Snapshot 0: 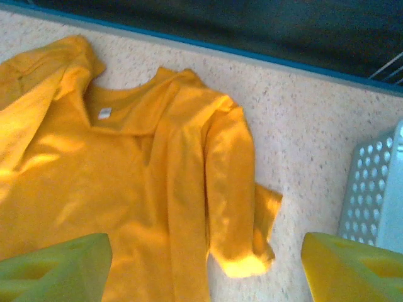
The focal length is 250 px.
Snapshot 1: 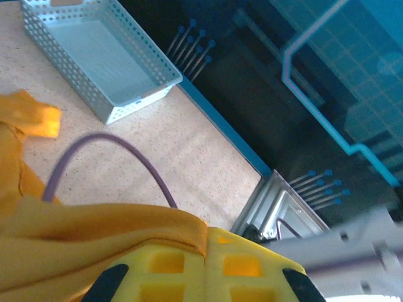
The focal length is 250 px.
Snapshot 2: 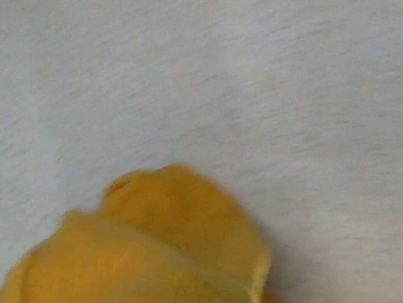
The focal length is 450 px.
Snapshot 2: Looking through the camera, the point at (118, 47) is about 50.3 cm away.
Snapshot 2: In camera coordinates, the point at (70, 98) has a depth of 51.5 cm.
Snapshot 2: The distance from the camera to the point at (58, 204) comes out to 46.6 cm.
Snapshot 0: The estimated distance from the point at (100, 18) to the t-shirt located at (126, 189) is 25.7 cm.
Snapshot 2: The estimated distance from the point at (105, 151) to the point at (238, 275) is 21.3 cm.
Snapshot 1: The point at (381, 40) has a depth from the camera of 46.0 cm.
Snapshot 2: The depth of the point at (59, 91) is 52.9 cm.
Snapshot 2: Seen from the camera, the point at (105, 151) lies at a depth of 45.7 cm.
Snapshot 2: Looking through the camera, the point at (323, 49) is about 36.9 cm away.
